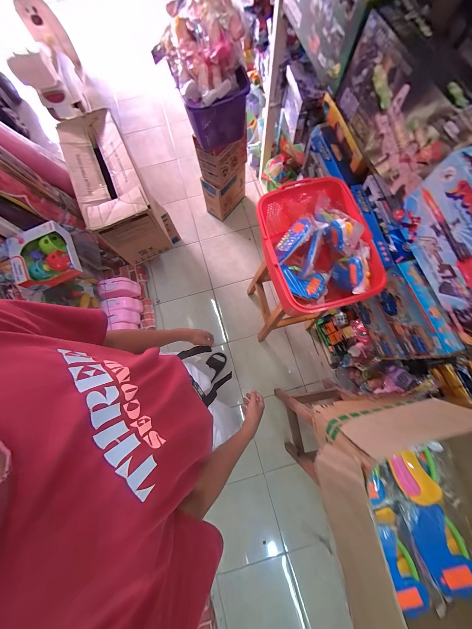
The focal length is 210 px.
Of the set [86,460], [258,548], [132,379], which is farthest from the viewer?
[258,548]

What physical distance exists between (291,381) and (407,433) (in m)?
0.996

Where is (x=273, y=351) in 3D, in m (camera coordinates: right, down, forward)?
(0.252, 0.249, 1.454)

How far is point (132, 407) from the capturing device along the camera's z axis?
0.246 metres

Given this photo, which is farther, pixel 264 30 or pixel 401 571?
pixel 264 30

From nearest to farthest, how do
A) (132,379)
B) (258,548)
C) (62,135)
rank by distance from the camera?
(132,379) < (62,135) < (258,548)

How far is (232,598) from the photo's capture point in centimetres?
109.8

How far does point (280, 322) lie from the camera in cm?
113.0

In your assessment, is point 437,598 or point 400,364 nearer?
point 437,598

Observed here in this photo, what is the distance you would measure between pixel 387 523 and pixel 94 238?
1.651 m

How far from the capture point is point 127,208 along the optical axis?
3.044 ft

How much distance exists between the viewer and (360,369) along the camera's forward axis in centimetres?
114.2

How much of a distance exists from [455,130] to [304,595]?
200.1 cm

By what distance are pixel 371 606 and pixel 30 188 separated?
166.4cm

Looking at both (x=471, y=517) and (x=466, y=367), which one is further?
(x=466, y=367)

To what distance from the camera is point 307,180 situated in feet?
2.168

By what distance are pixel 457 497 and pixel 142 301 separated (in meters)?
1.551

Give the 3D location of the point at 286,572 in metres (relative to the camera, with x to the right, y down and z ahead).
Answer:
(0.267, 1.362, 1.128)

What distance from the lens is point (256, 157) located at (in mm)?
1532

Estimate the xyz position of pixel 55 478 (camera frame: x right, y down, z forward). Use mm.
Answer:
(-133, 121, 157)

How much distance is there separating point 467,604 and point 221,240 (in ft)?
5.683

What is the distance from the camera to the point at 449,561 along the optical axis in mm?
504

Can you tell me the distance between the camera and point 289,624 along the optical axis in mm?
1066
